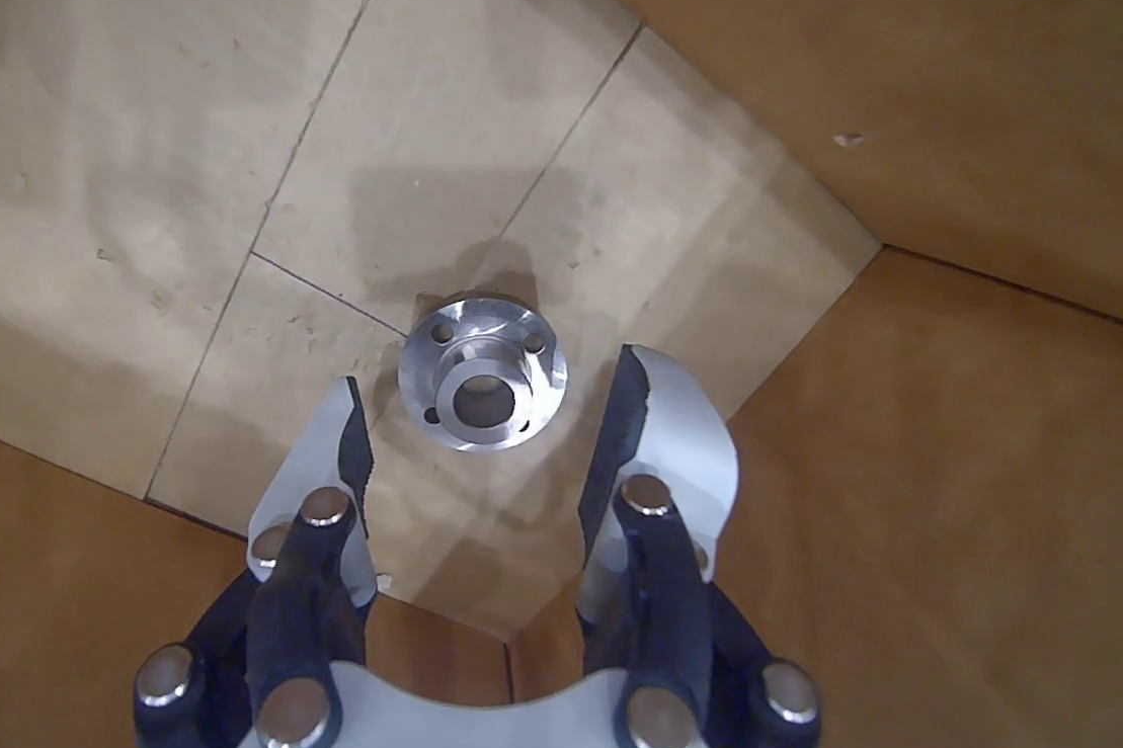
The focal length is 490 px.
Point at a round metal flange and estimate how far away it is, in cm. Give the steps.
Position in the image: (468, 323)
Endpoints: (410, 413), (554, 335)
Span in pixels = √((554 - 410)² + (413 - 335)²) = 164 px
Actual span ≈ 5.4 cm
Depth = focal length × actual span / span in pixels = 490 × 5.4 / 164 = 16.1 cm
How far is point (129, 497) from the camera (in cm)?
17.9
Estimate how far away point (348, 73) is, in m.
0.126
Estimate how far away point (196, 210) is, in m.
0.139
